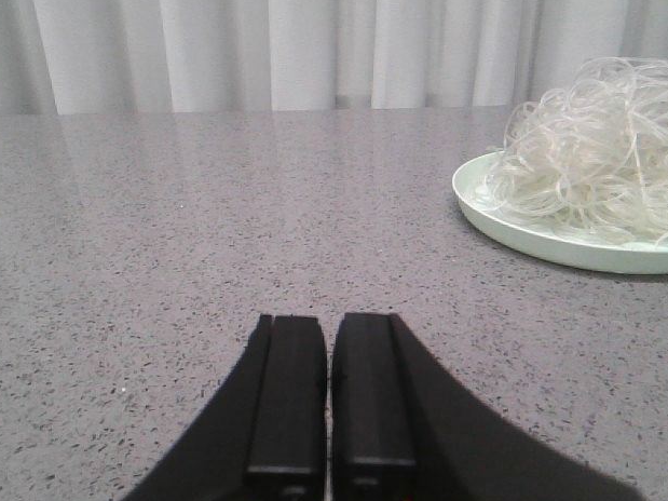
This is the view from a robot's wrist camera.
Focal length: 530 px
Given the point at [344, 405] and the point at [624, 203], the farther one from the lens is the point at [624, 203].
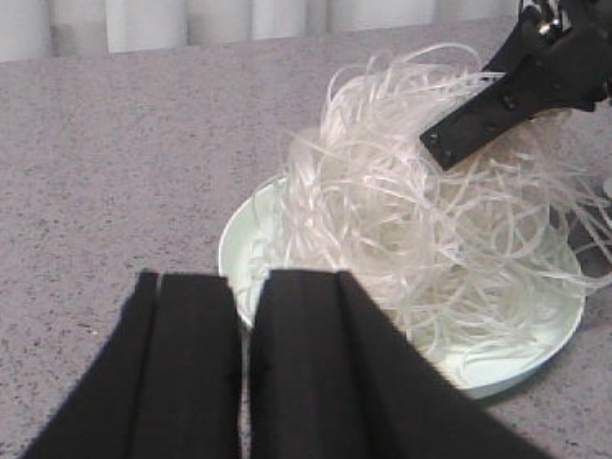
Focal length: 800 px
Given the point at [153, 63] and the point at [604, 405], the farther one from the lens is the point at [153, 63].
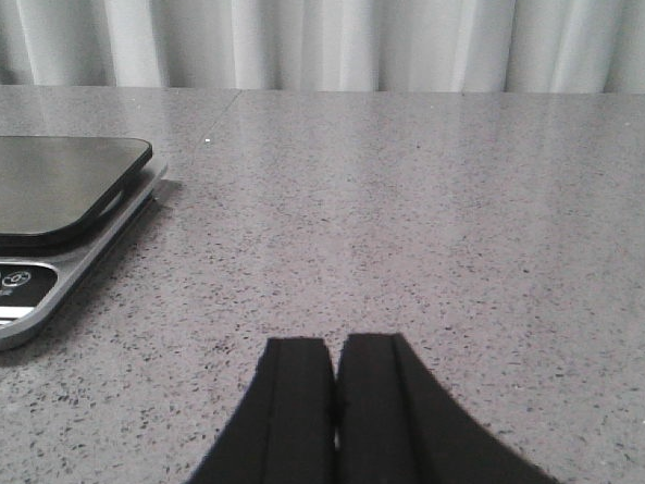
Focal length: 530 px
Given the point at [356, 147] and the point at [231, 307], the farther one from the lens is the point at [356, 147].
